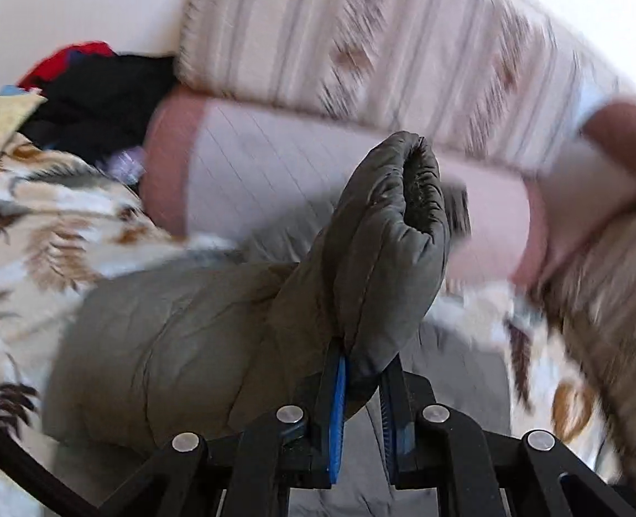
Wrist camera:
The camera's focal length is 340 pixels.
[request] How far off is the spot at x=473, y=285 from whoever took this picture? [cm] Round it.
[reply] It's about 61 centimetres away.
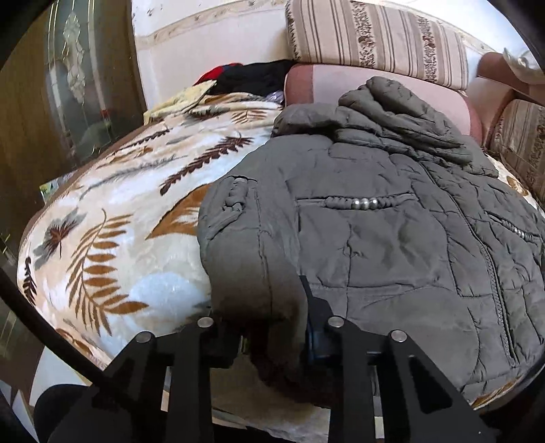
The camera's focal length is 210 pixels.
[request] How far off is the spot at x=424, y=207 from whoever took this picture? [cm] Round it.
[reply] It's about 17 centimetres away.
